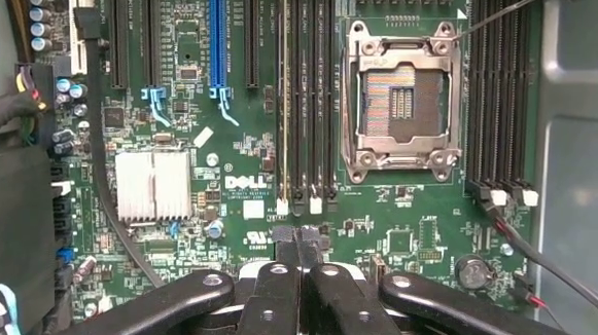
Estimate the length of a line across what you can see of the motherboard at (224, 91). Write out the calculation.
True span ≈ 30.3 cm
Endpoints: (57, 96), (536, 82)
Apparent span = √((536 - 57)² + (96 - 82)²) = 479 px
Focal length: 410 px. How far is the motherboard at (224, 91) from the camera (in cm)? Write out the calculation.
Depth = focal length · true span / apparent span = 410 · 30.3 / 479 = 25.9 cm
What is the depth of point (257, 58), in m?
0.25
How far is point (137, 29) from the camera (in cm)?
25.3
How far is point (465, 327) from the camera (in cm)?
8.6
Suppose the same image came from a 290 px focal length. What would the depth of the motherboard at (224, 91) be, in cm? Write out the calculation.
Depth = focal length · true span / apparent span = 290 · 30.3 / 479 = 18.3 cm
